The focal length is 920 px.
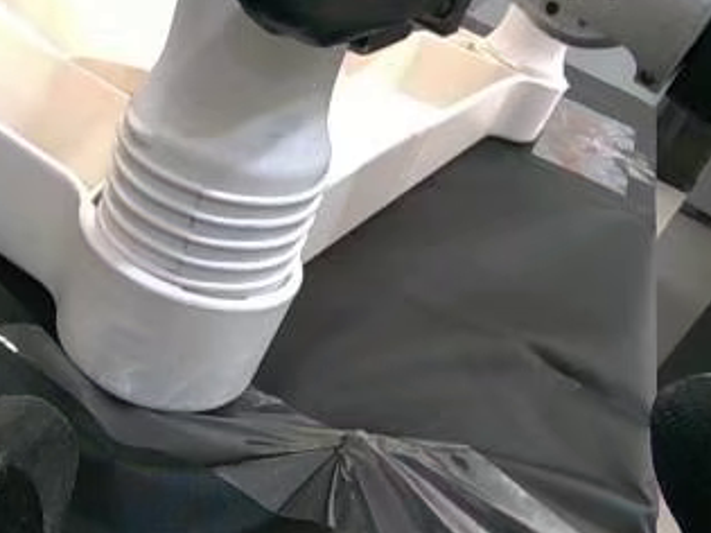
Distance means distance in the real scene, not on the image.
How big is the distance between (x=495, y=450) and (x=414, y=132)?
5.98 inches

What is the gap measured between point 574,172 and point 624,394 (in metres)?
0.219

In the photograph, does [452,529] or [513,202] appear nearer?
[452,529]

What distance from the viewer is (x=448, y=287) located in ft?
1.192

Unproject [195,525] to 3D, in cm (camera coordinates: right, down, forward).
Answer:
(-3.9, 6.2, 21.6)

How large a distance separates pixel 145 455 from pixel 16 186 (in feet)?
0.280

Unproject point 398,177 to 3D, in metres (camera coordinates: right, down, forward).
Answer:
(0.018, -0.038, 0.402)

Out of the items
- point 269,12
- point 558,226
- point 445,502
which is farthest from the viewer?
point 558,226

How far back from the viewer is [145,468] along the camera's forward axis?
224 millimetres

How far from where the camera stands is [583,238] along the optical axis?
458 mm

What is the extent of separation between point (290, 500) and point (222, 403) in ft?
0.123

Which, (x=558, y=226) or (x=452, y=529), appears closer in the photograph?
(x=452, y=529)

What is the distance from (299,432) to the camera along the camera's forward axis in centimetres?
25.6

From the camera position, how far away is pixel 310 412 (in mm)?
266

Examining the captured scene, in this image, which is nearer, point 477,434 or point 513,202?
point 477,434

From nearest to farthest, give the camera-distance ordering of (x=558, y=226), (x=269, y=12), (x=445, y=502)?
1. (x=269, y=12)
2. (x=445, y=502)
3. (x=558, y=226)

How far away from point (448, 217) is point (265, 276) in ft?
0.653

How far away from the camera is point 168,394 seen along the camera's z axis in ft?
0.794

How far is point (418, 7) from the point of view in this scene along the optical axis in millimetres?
213

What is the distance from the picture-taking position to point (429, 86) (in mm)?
521

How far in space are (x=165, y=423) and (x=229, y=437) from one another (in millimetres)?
17

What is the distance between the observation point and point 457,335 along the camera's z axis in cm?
33.5

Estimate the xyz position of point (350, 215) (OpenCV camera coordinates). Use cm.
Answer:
(-0.2, -1.9, 36.2)
